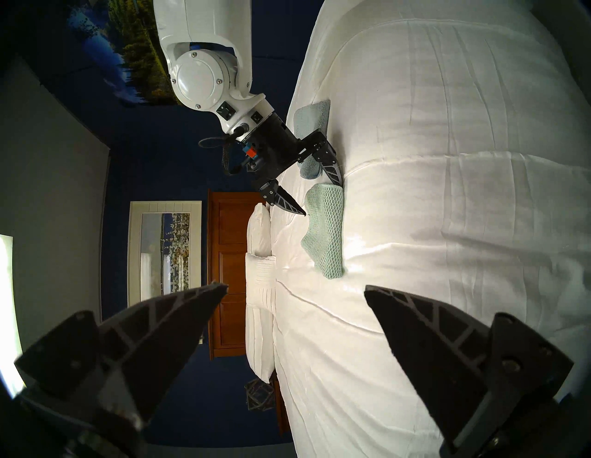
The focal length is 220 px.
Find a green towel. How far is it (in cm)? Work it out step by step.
Location: (321, 242)
Edge pixels: (321, 272), (322, 183)
Apparent size = √((322 - 321)² + (272 - 183)²) = 89 px
Actual size ≈ 15.5 cm
Distance from the camera = focal length × actual size / apparent size = 220 × 15.5 / 89 = 38.3 cm
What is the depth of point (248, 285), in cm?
148.8
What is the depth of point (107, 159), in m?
2.129
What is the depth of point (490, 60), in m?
0.211
